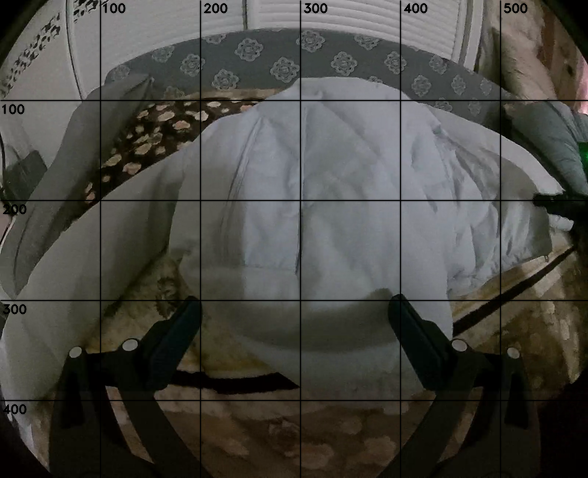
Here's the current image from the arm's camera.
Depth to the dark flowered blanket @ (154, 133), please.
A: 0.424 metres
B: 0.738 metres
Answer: A
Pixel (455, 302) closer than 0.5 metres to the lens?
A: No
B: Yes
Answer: B
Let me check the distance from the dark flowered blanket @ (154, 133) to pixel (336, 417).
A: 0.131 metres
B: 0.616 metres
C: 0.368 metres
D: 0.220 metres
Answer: B
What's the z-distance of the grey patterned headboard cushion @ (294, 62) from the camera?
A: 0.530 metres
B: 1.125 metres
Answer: A
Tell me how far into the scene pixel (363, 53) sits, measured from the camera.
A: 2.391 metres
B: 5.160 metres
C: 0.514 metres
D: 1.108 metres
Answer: C
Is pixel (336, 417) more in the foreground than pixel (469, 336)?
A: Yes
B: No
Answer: A
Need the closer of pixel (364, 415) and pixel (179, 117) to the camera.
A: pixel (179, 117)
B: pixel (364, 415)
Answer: B
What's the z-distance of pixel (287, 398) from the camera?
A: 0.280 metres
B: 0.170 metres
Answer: B
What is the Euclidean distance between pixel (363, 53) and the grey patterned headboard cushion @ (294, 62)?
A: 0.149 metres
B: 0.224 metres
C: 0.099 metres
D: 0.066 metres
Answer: B
